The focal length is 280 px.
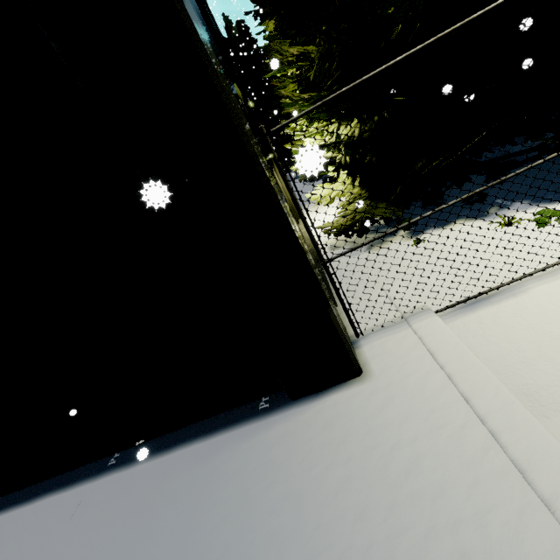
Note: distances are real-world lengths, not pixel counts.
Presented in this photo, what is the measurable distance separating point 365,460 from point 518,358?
1.87 m

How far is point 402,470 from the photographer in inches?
94.0

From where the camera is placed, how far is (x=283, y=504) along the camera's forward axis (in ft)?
8.53

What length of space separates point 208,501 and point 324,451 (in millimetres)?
1346

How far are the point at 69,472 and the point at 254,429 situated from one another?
340 centimetres

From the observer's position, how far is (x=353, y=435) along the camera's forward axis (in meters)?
2.84

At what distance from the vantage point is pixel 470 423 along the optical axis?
2.45m

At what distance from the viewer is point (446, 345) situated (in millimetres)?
3172

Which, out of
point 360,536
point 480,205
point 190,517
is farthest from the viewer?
point 480,205

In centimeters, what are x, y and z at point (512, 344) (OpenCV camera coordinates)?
(249, 69, 300)

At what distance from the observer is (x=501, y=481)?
2.04 metres

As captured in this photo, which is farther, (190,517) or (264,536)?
(190,517)

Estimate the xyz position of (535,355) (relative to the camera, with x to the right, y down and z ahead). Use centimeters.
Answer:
(254, 75, 279)

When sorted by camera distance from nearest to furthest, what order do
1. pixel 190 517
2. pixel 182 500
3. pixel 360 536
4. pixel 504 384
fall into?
pixel 360 536
pixel 504 384
pixel 190 517
pixel 182 500

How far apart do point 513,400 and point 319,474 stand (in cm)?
184

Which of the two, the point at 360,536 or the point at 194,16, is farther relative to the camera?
the point at 194,16

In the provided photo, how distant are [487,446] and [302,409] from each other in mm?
1826

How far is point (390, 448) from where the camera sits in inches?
101

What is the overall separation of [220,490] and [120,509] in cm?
145

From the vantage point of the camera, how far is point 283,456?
300cm

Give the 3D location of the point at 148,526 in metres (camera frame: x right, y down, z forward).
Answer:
(-1.43, 2.67, 3.03)

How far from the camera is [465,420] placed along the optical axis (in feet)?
8.15

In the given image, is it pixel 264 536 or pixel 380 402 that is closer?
pixel 264 536
